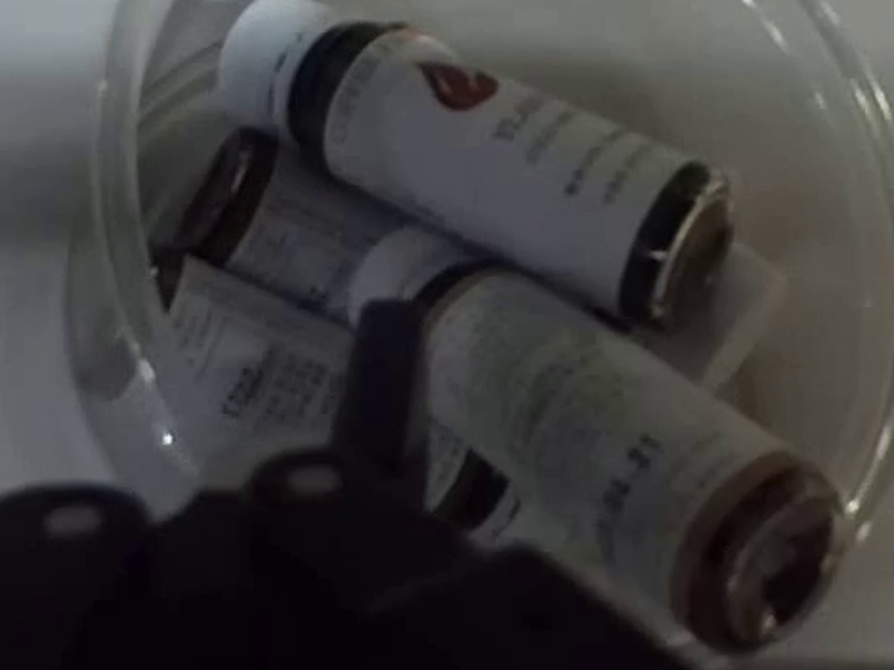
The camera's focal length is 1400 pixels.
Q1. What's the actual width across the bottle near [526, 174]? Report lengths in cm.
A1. 2.2

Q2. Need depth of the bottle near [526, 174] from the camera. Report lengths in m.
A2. 0.191

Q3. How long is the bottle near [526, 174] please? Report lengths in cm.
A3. 7.9

